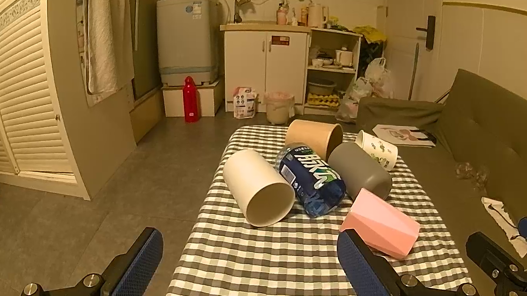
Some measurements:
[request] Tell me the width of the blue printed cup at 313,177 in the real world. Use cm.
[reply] 5.9 cm or so.
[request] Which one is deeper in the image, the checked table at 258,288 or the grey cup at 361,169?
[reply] That would be the grey cup.
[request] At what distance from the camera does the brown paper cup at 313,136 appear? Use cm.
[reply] Looks like 40.8 cm.
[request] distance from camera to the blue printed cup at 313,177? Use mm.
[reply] I'd estimate 307 mm.
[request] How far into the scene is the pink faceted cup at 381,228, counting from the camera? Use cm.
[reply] Around 24.6 cm.
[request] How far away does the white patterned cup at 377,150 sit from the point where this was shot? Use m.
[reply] Somewhere near 0.406 m.
